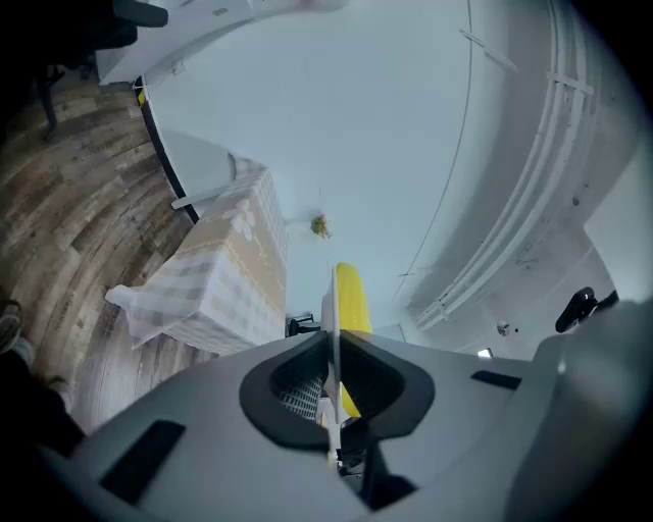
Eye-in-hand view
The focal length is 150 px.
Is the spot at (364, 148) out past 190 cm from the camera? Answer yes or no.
No
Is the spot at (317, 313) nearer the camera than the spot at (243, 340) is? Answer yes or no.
No
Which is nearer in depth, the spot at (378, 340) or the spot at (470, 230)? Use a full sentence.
Of the two, the spot at (378, 340) and the spot at (470, 230), the one nearest the camera is the spot at (378, 340).
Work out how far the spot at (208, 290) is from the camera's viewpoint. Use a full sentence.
In this image, the depth of the spot at (208, 290) is roughly 28.7 cm.
